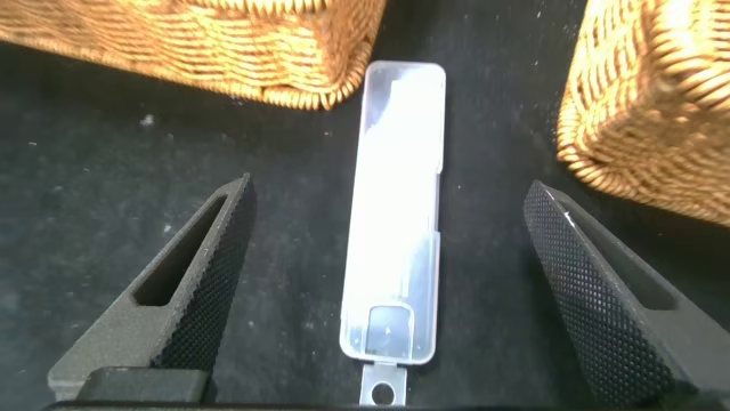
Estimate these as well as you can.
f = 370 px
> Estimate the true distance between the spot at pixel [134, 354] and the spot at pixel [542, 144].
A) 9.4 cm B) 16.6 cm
B
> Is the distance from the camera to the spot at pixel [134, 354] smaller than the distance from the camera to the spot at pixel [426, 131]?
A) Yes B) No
A
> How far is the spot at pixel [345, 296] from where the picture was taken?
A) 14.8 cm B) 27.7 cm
A
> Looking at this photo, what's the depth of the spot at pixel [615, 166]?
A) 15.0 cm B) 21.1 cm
A
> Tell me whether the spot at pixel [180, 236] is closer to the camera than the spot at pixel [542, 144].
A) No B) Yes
B
